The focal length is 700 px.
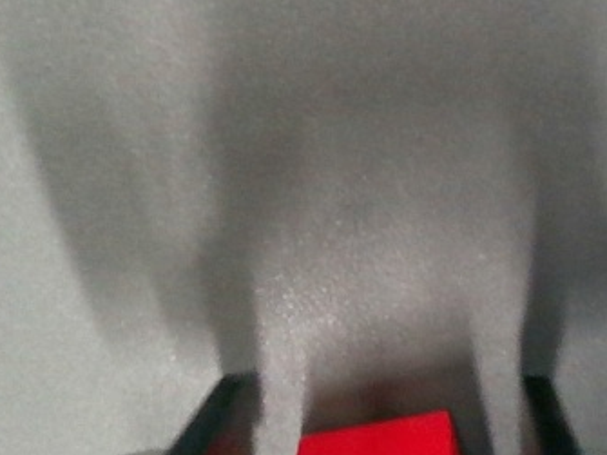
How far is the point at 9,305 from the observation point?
0.153m

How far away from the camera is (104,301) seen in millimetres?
151

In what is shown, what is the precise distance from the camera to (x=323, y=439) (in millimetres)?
159

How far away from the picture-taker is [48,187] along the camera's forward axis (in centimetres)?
14.1

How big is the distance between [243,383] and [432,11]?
0.088 metres

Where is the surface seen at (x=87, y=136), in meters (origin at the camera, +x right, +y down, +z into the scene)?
(-0.039, -0.017, 0.136)

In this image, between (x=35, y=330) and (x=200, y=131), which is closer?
(x=200, y=131)

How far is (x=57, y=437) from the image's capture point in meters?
0.166

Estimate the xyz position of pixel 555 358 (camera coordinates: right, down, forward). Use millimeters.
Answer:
(56, 29, 152)

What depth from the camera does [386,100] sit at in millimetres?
129

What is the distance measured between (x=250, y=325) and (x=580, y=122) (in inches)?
3.12

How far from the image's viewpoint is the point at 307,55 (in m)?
0.127

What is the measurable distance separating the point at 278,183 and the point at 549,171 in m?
0.054

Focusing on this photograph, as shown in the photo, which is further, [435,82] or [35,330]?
[35,330]

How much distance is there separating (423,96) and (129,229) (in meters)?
0.063

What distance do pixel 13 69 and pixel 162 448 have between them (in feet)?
0.286

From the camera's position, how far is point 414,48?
125 mm

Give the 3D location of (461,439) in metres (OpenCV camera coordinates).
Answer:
(0.037, 0.049, 0.162)

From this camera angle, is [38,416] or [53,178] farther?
[38,416]

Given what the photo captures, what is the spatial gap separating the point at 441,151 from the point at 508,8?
0.030 m

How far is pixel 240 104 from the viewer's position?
0.132 m
